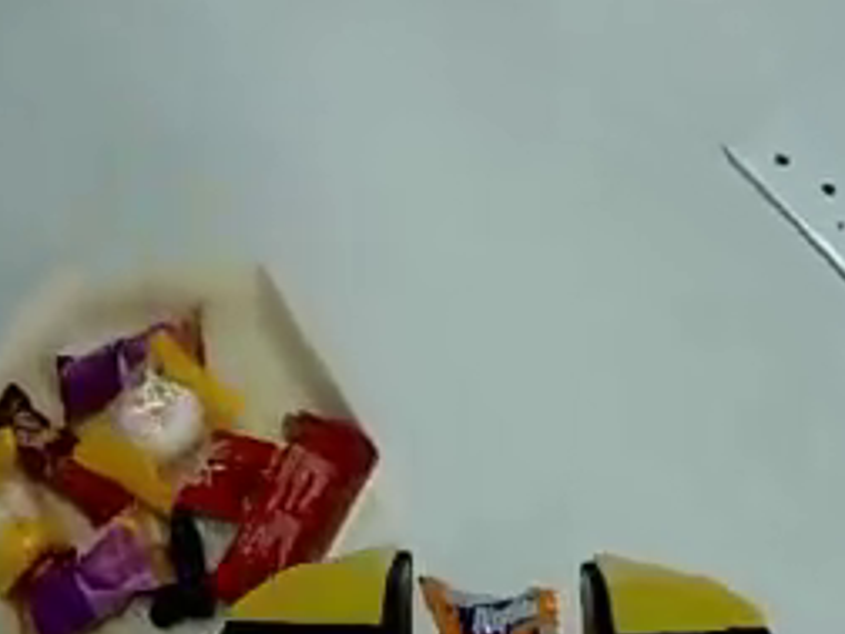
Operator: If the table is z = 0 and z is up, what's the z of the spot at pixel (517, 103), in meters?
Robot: The spot at pixel (517, 103) is 0.000 m above the table.
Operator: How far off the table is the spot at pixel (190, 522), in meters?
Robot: The spot at pixel (190, 522) is 0.015 m above the table.
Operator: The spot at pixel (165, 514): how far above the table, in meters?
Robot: Measured up from the table, the spot at pixel (165, 514) is at 0.016 m.
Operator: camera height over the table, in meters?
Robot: The lens's height over the table is 0.289 m.
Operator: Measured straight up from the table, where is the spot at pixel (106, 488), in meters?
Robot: Relative to the table, the height of the spot at pixel (106, 488) is 0.022 m.
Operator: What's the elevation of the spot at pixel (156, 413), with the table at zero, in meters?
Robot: Relative to the table, the height of the spot at pixel (156, 413) is 0.031 m.
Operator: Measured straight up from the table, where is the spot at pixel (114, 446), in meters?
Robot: Relative to the table, the height of the spot at pixel (114, 446) is 0.029 m.
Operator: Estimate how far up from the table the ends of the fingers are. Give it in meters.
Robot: To bring its tips level with the table, the hand must descend 0.154 m.
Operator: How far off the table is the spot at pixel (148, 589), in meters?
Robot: Relative to the table, the height of the spot at pixel (148, 589) is 0.019 m.
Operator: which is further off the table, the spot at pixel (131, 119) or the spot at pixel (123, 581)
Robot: The one that's higher is the spot at pixel (123, 581).
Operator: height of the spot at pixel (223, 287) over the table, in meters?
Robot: Measured up from the table, the spot at pixel (223, 287) is at 0.018 m.
